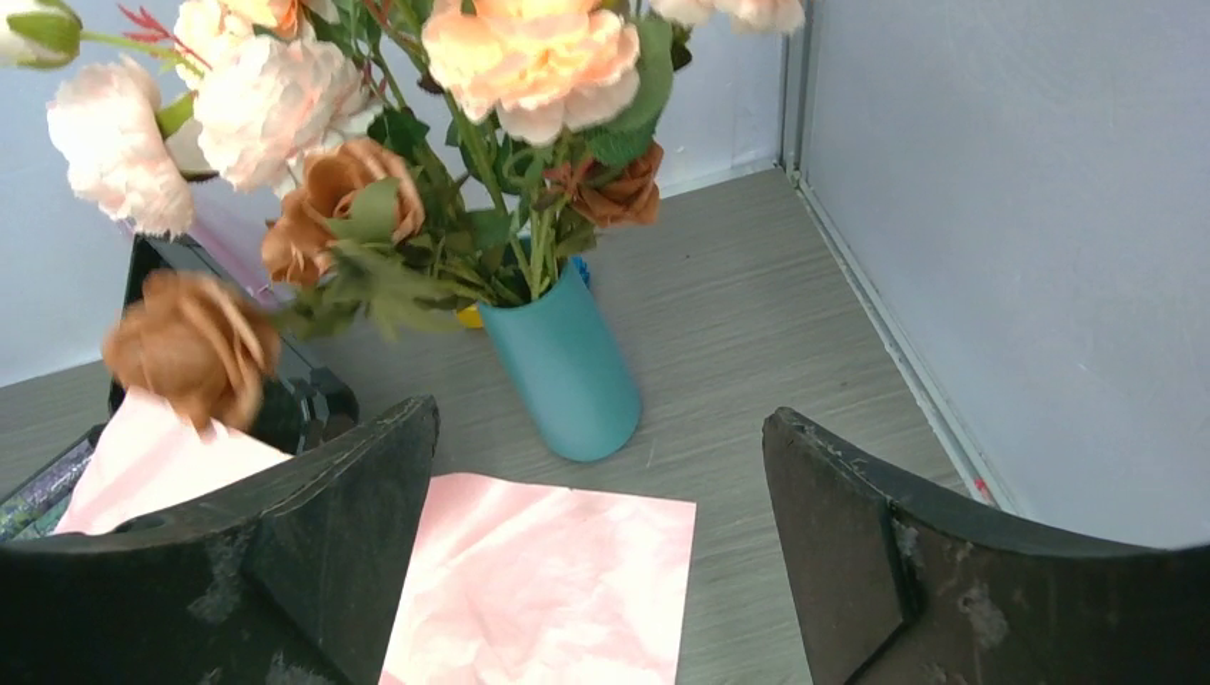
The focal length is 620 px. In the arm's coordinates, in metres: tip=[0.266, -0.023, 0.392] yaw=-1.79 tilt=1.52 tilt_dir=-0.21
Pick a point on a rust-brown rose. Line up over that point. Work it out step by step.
Rust-brown rose: pixel (190, 348)
Going straight down, the gripper lands at: (708, 670)
Gap right in the picture ≈ -0.113 m
Gap up in the picture ≈ 0.025 m
Picture right, in the arm's axes = (cos(yaw), sin(yaw)) = (cos(-1.79), sin(-1.79)) = (-0.217, -0.976)
Picture up, in the arm's axes = (-sin(yaw), cos(yaw)) = (0.976, -0.217)
Move = gap right × picture right + gap up × picture up = -0.113 × (-0.217, -0.976) + 0.025 × (0.976, -0.217) = (0.049, 0.105) m
Goal = tip + move = (0.266, -0.023) + (0.049, 0.105) = (0.315, 0.082) m
Length of the move = √(0.049² + 0.105²) = 0.116 m
Lined up before the move (within 0.02 m)? 0.116 ≥ 0.02, so no
